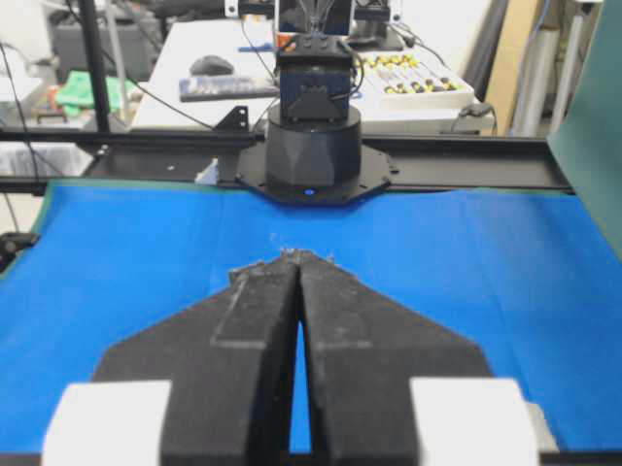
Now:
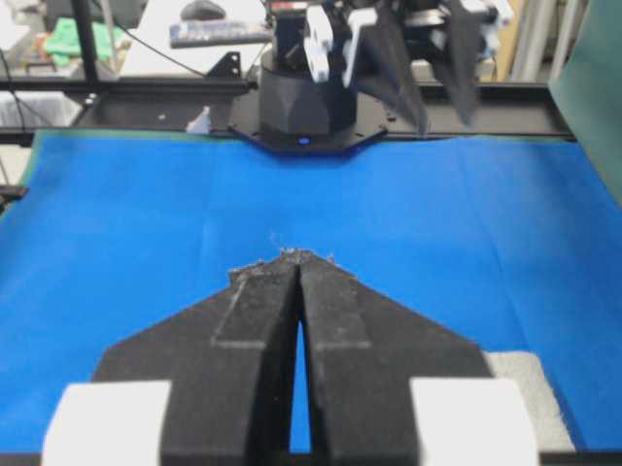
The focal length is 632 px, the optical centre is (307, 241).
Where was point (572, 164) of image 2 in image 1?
[572, 216]
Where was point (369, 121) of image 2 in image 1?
[373, 173]
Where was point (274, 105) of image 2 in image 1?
[280, 157]
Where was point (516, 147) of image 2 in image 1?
[517, 199]
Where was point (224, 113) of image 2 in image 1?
[232, 164]
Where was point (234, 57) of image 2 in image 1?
[242, 111]
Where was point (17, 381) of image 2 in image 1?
[24, 425]
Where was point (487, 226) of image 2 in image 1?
[489, 276]
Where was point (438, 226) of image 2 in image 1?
[441, 276]
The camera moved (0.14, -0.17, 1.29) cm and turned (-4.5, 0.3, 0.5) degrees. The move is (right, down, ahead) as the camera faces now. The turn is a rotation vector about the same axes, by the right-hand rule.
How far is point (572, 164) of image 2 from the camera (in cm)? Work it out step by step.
In image 1: (572, 216)
Lens distortion: small
Corrected for the turn = (572, 216) rotated by (4.5, -0.3, -0.5) degrees = (569, 164)
Parallax in x = 569 - 572 = -3 px, too small to triangulate
Depth: about 75.9 cm
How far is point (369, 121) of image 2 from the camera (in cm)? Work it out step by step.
In image 1: (373, 173)
Lens distortion: small
Corrected for the turn = (373, 173) rotated by (4.5, -0.3, -0.5) degrees = (370, 122)
Parallax in x = 370 - 369 = 1 px, too small to triangulate
Depth: about 80.2 cm
